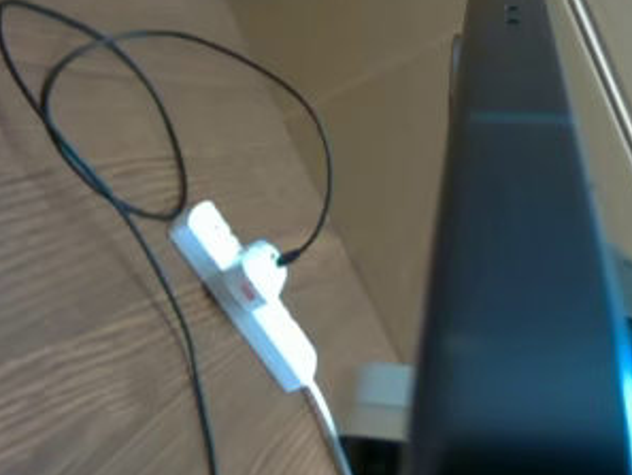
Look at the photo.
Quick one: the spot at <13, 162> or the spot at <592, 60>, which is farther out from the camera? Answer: the spot at <592, 60>
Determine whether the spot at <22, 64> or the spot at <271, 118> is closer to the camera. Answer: the spot at <22, 64>
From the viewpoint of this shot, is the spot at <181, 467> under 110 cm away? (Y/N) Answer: Y
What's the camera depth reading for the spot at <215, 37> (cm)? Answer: 94.2 cm
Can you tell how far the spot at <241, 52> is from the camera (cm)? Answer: 100.3 cm
